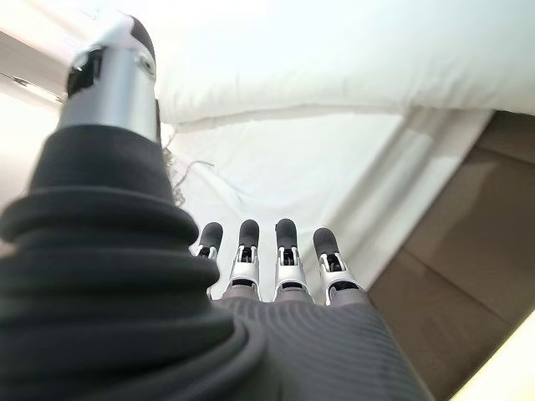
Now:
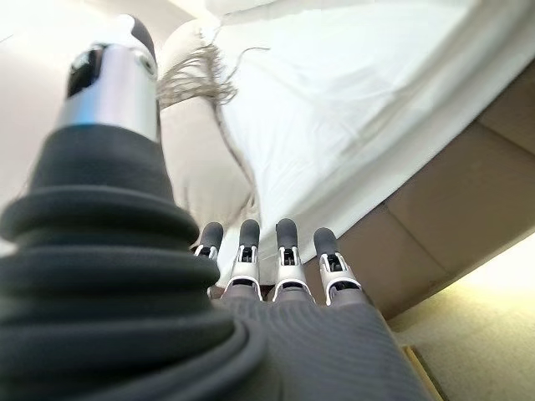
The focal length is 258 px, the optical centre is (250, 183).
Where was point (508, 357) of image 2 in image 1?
out of view
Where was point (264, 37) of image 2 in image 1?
[210, 152]
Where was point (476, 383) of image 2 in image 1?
out of view
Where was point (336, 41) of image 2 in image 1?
[267, 169]
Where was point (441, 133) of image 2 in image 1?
[370, 260]
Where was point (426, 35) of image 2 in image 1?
[337, 178]
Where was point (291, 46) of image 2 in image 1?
[231, 165]
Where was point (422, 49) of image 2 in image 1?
[335, 190]
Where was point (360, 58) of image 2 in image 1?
[287, 189]
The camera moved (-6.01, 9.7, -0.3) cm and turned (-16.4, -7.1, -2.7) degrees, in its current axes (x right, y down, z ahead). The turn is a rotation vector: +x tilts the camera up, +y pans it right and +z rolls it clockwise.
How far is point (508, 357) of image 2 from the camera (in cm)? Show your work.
Same point in image 1: out of view, so can't triangulate
Depth ≈ 46.3 cm
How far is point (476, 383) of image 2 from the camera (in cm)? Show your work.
Same point in image 1: out of view, so can't triangulate
Depth ≈ 48.0 cm
